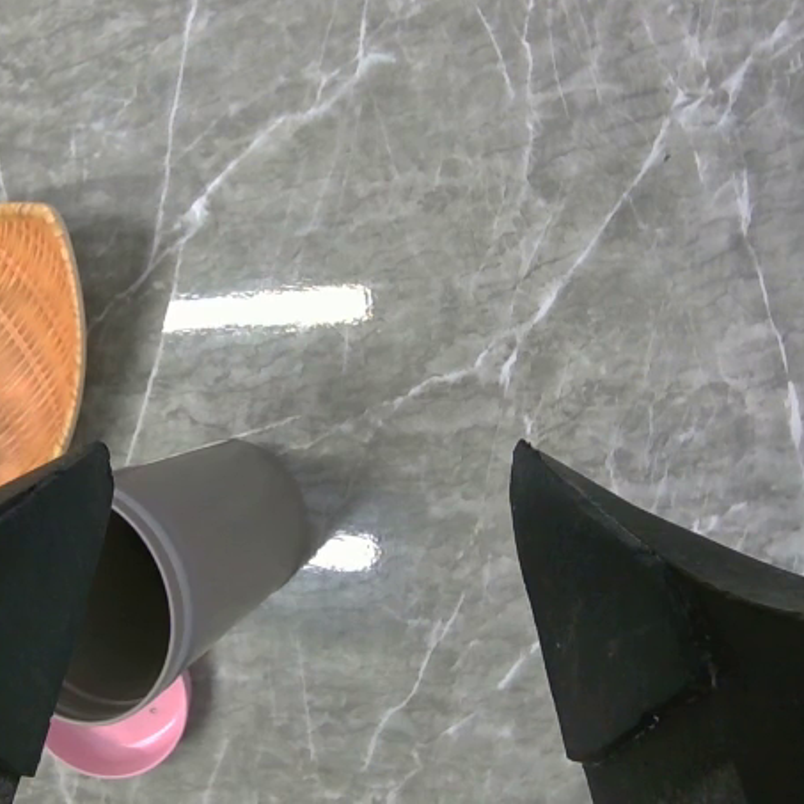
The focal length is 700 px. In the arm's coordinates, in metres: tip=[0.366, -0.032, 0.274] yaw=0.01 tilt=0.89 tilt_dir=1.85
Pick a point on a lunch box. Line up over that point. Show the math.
Lunch box: pixel (194, 538)
Where the gripper would land: (471, 392)
Offset right in the picture ≈ -0.105 m
Offset up in the picture ≈ -0.059 m
Picture right, in the arm's axes = (cos(yaw), sin(yaw)) = (cos(0.01), sin(0.01)) = (1.000, 0.010)
Picture up, in the arm's axes = (-sin(yaw), cos(yaw)) = (-0.010, 1.000)
Move = offset right × picture right + offset up × picture up = -0.105 × (1.000, 0.010) + (-0.059) × (-0.010, 1.000) = (-0.104, -0.060) m
Goal = tip + move = (0.366, -0.032) + (-0.104, -0.060) = (0.262, -0.092) m
Distance to move = √((-0.104)² + (-0.060)²) = 0.120 m
Lined up already (within 0.02 m)? 0.120 ≥ 0.02, so no
